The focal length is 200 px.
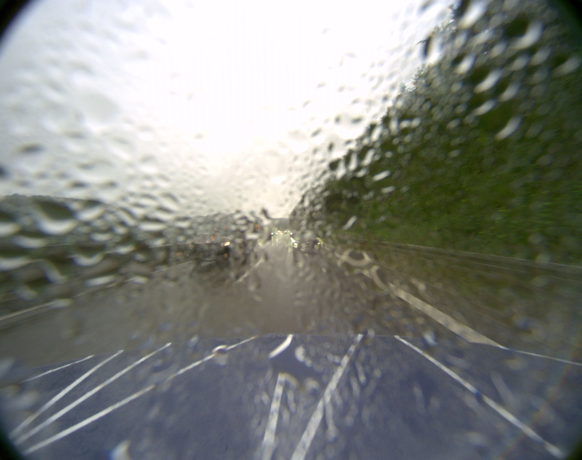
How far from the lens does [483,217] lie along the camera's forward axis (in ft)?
26.6

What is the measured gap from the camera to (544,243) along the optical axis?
15.1ft

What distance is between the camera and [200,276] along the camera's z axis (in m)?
8.53

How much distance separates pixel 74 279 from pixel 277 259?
780cm

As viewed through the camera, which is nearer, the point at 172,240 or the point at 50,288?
the point at 50,288

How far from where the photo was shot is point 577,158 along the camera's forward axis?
21.4 ft

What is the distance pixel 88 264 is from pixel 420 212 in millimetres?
16230

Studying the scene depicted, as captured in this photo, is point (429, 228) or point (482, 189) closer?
point (482, 189)

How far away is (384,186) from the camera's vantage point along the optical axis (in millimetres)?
27152

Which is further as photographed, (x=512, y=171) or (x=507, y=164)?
(x=507, y=164)

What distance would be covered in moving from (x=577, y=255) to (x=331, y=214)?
59.9m

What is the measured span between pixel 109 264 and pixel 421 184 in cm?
1821

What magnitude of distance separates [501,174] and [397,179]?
1294 centimetres

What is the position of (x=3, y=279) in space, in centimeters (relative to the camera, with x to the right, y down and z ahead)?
(-710, 117, 503)

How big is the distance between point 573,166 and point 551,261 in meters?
4.44

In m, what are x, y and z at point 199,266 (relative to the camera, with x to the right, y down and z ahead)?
(-4.29, 1.58, 9.46)

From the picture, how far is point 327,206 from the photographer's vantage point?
6247 cm

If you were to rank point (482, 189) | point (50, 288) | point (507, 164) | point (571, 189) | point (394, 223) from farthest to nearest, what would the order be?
1. point (394, 223)
2. point (507, 164)
3. point (482, 189)
4. point (50, 288)
5. point (571, 189)

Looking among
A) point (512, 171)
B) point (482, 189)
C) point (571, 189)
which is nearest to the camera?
point (571, 189)

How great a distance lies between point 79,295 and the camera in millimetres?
5973

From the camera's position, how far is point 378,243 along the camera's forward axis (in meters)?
9.59

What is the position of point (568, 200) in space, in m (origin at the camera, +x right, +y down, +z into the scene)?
(6.79, -0.78, 5.03)

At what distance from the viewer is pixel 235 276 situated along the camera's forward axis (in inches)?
294
